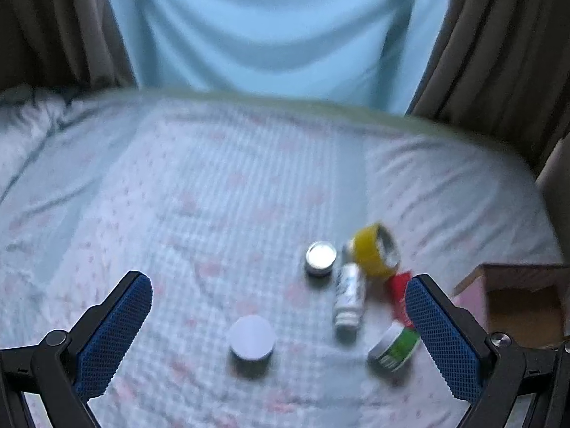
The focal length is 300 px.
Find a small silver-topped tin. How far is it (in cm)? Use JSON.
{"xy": [320, 258], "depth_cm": 49.0}
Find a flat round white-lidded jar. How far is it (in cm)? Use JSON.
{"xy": [252, 339], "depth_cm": 39.0}
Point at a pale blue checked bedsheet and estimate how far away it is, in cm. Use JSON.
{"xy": [191, 203], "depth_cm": 59.4}
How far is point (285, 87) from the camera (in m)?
0.94
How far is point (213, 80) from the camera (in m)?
0.95
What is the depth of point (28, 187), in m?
0.58
